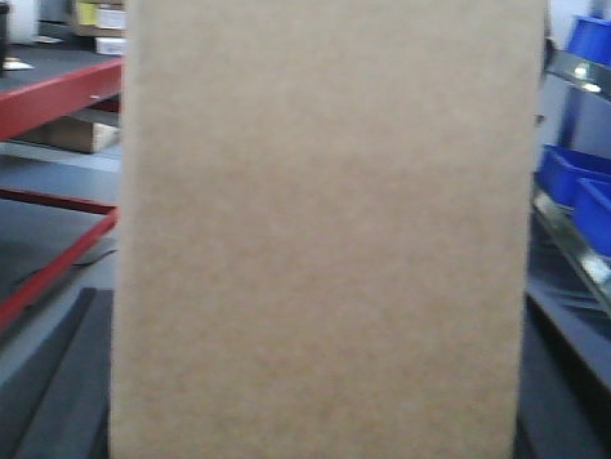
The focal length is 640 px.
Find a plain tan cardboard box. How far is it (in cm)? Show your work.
Position in the image: (335, 31)
Edges: (125, 166), (529, 181)
Apparent size = sqrt((529 - 125)^2 + (181 - 166)^2) = 404 px
Real size ≈ 4.9 cm
Distance from the camera = focal length * real size / apparent size = 640 * 4.9 / 404 = 7.8 cm
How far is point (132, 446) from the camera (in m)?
0.078
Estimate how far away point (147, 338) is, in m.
0.078
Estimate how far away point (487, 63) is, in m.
0.077
